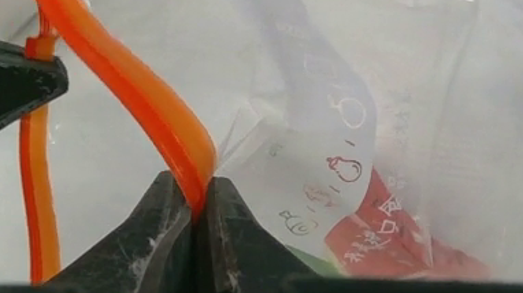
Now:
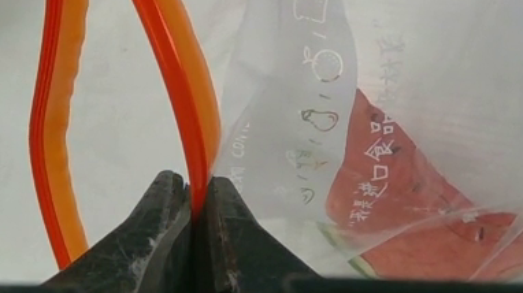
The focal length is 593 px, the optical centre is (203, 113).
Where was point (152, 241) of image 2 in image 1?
on the gripper
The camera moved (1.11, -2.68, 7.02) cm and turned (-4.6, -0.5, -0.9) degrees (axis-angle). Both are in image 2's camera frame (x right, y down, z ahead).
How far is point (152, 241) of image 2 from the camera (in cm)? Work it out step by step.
In image 1: it moves with the camera, so can't triangulate
Depth by eye ≈ 9.8 cm
